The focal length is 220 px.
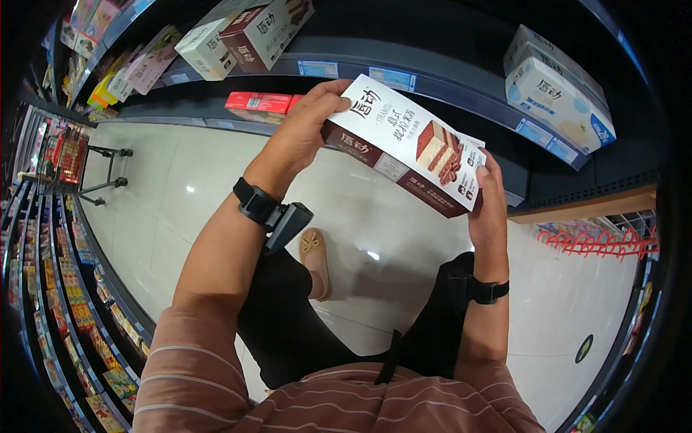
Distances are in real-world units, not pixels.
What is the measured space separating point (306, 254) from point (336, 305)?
8.43 inches

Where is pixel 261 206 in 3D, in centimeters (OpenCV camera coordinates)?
(-8.6, -0.9, 25.4)

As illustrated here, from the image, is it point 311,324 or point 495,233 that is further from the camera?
point 311,324

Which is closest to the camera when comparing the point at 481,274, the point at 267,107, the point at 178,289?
the point at 178,289

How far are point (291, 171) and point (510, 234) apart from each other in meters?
0.74

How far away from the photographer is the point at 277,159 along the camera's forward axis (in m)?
0.25

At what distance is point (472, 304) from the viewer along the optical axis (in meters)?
0.29

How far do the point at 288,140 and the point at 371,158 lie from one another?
0.377 feet

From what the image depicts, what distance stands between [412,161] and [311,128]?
5.09 inches

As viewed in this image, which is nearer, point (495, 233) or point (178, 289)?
point (178, 289)

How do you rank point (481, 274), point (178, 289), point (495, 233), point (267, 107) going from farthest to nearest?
point (267, 107)
point (481, 274)
point (495, 233)
point (178, 289)

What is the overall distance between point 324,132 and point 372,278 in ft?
1.81

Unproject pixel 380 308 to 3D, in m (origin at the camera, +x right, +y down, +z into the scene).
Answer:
(0.159, 0.318, 0.693)

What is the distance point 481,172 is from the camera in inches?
9.97

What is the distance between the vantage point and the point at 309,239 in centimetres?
74.7

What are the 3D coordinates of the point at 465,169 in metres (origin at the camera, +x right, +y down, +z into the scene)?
(0.184, -0.063, 0.264)

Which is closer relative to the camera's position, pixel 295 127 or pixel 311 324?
pixel 295 127

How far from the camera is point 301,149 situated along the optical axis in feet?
0.84

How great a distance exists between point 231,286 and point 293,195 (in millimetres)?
619

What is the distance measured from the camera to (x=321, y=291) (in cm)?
67.7

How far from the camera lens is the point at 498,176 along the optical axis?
0.884 feet

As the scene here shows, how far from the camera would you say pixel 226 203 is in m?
0.25

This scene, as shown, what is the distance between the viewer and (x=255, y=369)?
0.37 metres
